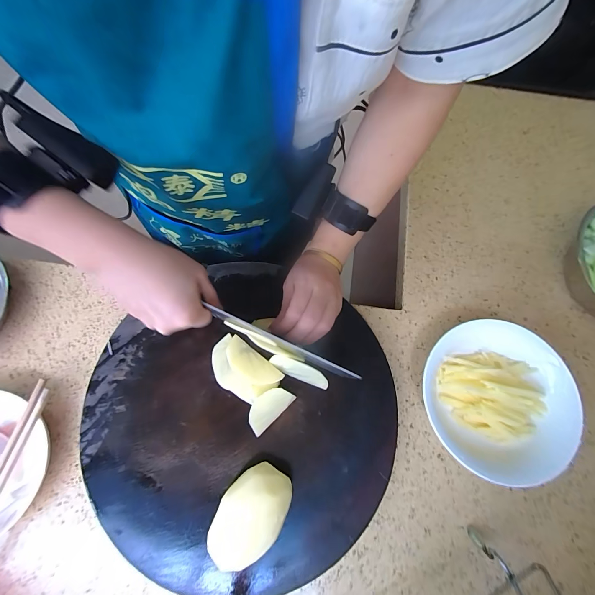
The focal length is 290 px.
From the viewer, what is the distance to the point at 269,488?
0.949 ft

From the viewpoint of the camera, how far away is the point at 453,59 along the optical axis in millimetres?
226

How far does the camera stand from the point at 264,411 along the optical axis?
341 millimetres

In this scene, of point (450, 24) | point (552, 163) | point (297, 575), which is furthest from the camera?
point (552, 163)

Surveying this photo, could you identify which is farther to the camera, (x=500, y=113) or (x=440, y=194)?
(x=500, y=113)

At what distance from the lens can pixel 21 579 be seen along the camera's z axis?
33.3 cm

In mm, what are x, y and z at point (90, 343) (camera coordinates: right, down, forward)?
(-292, 65, 411)

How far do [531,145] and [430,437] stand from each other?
1.818 ft

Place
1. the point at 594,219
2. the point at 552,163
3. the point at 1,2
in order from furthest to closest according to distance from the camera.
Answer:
the point at 552,163 > the point at 594,219 > the point at 1,2

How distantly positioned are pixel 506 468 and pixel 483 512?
0.275 ft

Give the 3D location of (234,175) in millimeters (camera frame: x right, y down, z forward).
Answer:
(-57, -111, 264)

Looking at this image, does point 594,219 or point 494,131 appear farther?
point 494,131

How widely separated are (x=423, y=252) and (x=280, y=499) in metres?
0.391

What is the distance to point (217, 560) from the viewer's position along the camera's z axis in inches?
11.21

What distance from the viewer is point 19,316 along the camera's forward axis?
0.421 metres

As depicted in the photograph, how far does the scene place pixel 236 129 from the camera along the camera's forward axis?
0.708 feet

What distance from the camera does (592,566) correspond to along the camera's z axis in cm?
35.4

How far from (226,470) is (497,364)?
367mm

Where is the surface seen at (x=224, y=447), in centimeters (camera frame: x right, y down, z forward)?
(-8.4, 17.4, 33.9)

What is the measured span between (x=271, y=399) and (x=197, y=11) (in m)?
0.332

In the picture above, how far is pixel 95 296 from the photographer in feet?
1.410

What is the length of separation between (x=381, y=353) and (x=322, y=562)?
0.776 ft

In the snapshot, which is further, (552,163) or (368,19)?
(552,163)
